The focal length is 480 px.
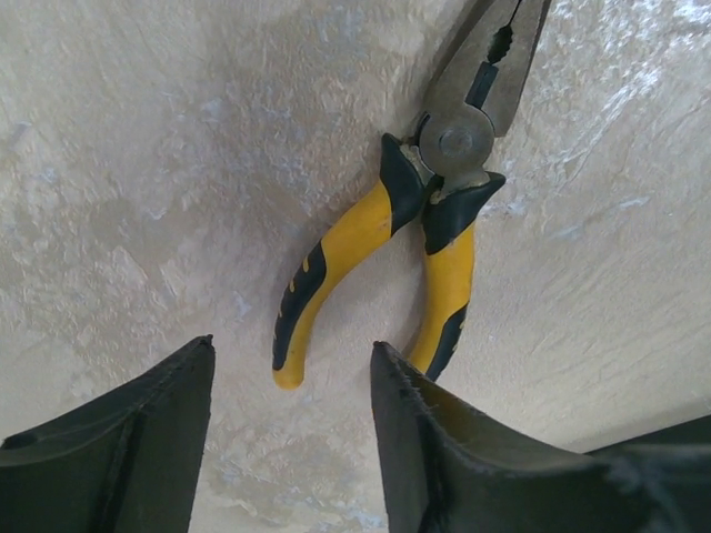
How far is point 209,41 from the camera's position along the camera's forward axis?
0.402 feet

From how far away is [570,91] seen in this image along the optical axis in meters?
0.125

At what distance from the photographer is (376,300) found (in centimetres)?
16.4

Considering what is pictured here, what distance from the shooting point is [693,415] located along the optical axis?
183mm

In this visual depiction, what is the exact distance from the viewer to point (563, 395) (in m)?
0.183

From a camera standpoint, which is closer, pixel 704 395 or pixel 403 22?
pixel 403 22

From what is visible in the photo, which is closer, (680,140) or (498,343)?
(680,140)

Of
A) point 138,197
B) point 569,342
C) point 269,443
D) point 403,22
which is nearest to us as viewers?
point 403,22

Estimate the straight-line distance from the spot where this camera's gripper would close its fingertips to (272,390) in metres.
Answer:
0.054

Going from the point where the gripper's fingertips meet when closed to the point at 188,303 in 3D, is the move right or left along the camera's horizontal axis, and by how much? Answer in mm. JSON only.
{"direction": "left", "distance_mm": 42}

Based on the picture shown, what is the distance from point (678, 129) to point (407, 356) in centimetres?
10.5

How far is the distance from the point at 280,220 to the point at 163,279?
2.01 inches

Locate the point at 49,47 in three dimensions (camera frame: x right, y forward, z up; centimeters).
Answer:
(-8.5, 12.5, 6.1)

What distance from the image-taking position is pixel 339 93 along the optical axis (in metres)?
0.128

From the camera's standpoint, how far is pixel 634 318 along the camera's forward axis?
0.162 m

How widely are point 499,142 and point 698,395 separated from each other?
124 mm

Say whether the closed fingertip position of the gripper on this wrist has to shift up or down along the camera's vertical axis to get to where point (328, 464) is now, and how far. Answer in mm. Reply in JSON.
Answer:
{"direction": "down", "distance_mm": 65}

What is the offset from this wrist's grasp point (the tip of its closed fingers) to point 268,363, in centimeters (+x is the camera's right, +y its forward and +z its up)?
(-1.5, 3.7, -1.2)

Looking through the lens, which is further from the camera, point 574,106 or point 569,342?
point 569,342

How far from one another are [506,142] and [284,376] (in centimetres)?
10.2

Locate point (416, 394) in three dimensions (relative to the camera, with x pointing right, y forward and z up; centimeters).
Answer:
(1.2, 9.8, -2.6)

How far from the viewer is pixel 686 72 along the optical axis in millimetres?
122

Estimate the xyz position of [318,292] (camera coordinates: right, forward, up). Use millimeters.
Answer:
(-12, 145, -8)

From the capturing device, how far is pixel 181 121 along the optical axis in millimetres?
134

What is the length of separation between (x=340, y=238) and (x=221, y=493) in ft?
0.558

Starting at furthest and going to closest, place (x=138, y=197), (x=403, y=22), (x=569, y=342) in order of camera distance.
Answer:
(x=569, y=342)
(x=138, y=197)
(x=403, y=22)

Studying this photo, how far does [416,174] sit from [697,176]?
0.077 metres
